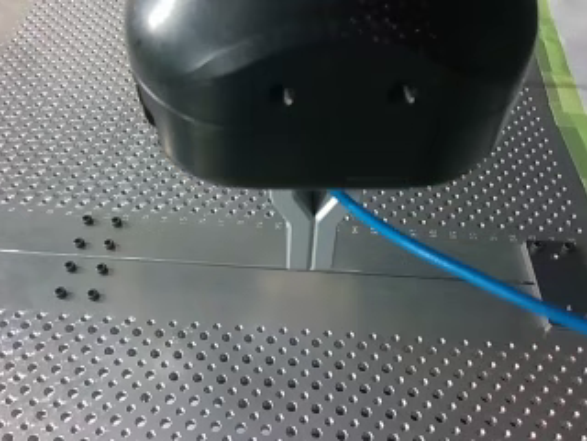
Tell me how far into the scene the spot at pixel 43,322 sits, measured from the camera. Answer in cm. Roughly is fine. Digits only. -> 49
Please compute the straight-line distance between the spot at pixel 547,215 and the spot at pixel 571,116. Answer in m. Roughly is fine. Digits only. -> 0.19
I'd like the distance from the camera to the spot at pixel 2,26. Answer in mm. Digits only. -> 801
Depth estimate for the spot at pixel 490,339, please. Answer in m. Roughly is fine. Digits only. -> 0.50
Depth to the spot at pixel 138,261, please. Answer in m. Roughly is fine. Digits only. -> 0.54
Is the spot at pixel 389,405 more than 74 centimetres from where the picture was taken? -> No.
